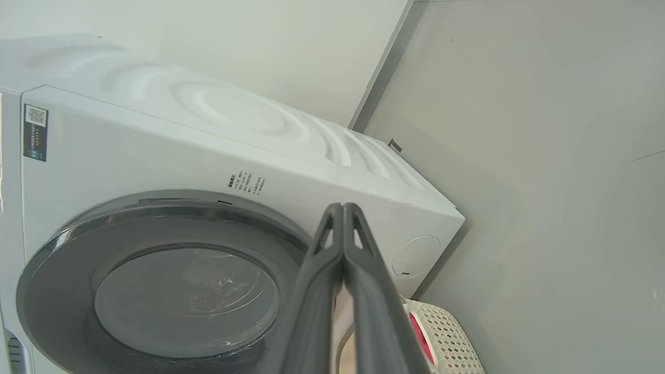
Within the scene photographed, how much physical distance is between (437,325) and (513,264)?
0.172 meters

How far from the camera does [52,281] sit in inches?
14.22

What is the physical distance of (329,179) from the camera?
434mm

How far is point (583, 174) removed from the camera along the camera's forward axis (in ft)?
1.480

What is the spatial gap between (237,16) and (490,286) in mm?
912

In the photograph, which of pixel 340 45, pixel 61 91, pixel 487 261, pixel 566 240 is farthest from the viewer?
pixel 340 45

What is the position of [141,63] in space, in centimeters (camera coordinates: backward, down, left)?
(-55.7, -23.6, 36.4)

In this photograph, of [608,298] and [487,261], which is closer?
[608,298]

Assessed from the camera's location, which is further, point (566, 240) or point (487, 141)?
point (487, 141)

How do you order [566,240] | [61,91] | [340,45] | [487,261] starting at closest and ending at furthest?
[61,91] < [566,240] < [487,261] < [340,45]

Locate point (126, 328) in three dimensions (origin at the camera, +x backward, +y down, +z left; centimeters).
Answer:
(-49.7, 25.5, 37.4)

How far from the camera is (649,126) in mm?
391

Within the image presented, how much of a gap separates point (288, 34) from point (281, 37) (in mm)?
22

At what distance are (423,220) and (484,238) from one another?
0.176 metres

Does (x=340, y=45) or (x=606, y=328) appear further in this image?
(x=340, y=45)

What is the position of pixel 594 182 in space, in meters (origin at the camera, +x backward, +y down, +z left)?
(-0.431, -0.008, -0.400)

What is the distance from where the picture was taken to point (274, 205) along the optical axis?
43.0 centimetres

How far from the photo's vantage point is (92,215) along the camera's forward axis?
34.1cm

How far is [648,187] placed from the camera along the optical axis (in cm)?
36.5

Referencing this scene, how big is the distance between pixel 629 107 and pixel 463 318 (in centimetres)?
43.9

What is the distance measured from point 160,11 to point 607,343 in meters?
1.130

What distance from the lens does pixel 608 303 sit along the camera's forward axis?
354 millimetres

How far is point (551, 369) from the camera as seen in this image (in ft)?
1.246
